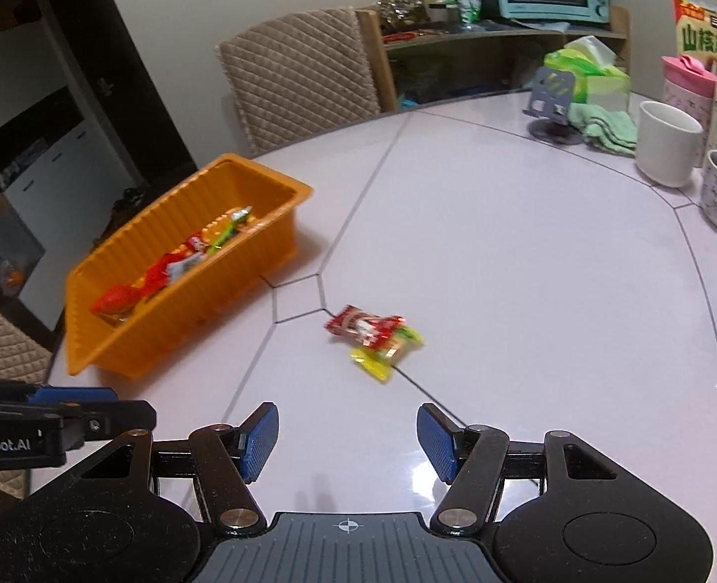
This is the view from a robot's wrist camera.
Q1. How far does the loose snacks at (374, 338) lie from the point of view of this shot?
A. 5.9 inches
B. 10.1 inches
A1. B. 10.1 inches

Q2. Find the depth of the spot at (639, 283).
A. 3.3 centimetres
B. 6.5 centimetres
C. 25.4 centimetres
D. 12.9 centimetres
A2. C. 25.4 centimetres

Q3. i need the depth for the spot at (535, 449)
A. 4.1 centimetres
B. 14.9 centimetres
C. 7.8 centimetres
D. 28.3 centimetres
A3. C. 7.8 centimetres

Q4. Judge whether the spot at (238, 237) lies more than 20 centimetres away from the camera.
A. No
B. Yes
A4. B. Yes

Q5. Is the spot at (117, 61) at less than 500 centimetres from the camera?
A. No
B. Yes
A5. B. Yes

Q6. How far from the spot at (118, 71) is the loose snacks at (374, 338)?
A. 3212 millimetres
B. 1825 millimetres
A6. A. 3212 millimetres

